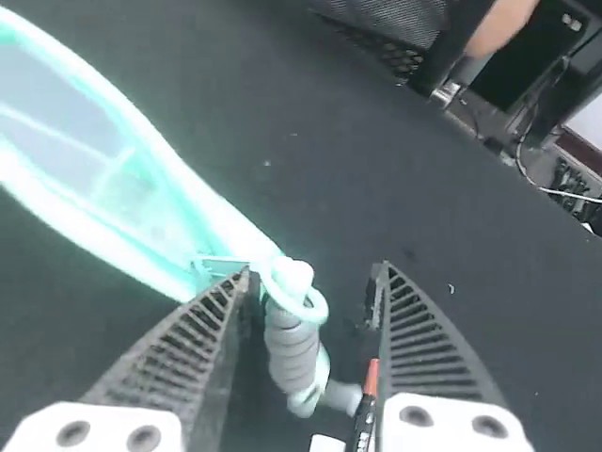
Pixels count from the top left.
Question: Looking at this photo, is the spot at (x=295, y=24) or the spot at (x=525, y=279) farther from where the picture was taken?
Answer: the spot at (x=295, y=24)

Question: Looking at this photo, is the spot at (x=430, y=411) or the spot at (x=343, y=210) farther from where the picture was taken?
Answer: the spot at (x=343, y=210)

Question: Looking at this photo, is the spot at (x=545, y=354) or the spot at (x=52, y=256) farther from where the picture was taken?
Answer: the spot at (x=545, y=354)

